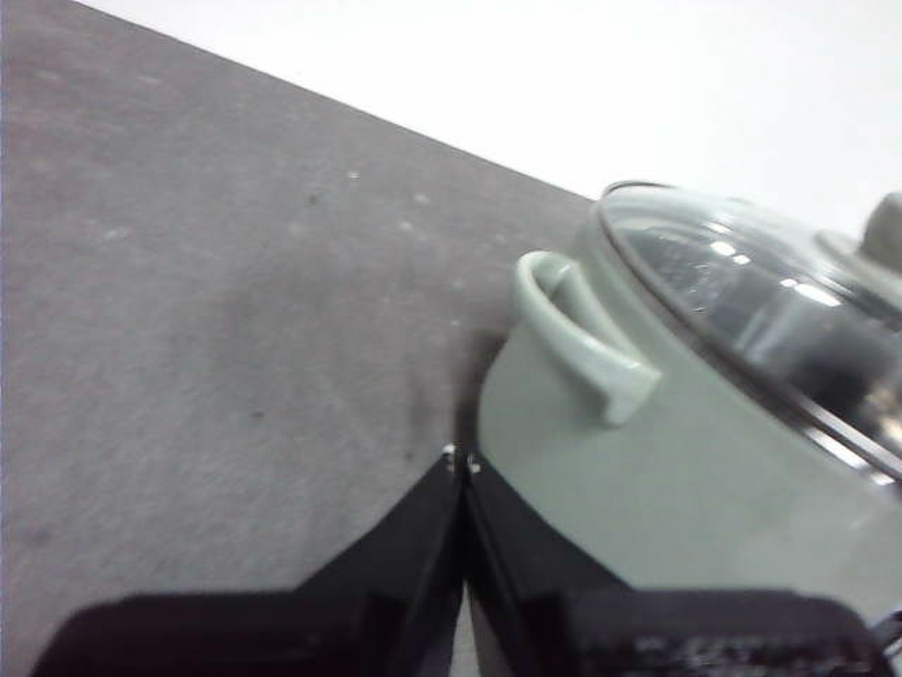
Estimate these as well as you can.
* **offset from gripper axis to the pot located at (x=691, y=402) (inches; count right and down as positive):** (+2.9, +0.8)
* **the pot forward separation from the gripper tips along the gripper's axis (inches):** 2.9
